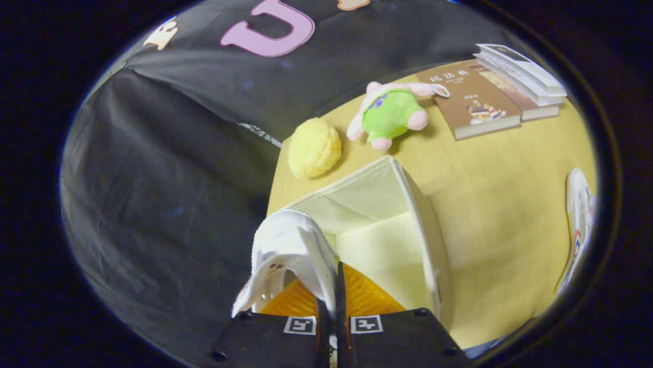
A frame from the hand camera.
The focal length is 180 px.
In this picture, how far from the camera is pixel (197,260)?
Roughly 49.1 cm

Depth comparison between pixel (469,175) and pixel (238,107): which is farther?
Pixel (238,107)

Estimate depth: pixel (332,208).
Roughly 25.2 cm

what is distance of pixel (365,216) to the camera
Roughly 28.0 cm

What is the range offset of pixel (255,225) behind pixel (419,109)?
Roughly 46.6 cm

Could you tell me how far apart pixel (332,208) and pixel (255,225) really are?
Roughly 60.9 cm

